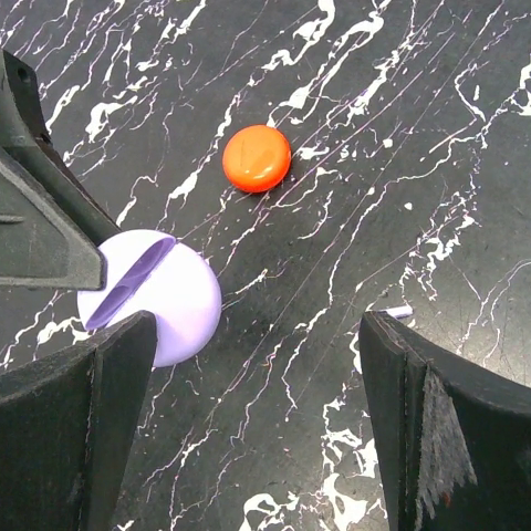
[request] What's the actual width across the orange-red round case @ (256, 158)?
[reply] ~4.9cm.
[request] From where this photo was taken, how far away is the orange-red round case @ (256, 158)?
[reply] ~30.1cm.
